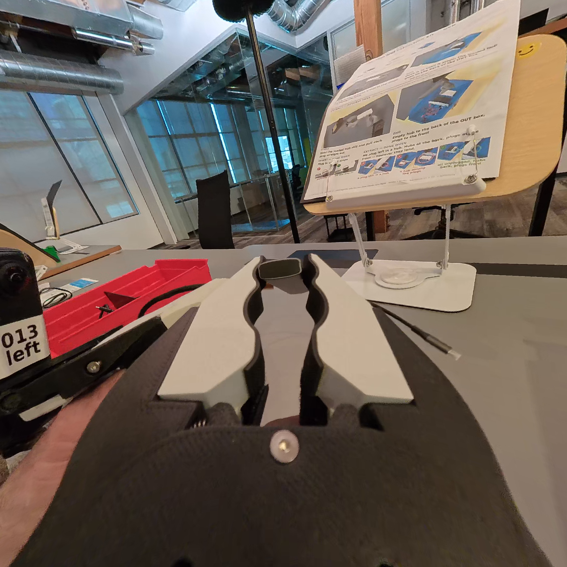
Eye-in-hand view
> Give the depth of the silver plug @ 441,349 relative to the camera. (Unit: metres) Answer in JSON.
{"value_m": 0.29}
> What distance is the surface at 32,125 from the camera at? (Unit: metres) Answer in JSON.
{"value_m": 3.64}
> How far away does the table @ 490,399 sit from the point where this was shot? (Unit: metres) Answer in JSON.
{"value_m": 0.23}
